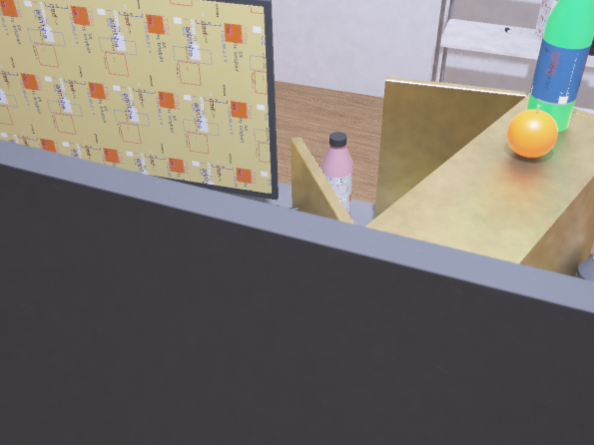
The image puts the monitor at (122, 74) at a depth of 101 centimeters.
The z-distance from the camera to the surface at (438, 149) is 103 centimeters.
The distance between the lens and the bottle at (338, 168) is 111 centimeters.
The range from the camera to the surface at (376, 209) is 113 centimeters.
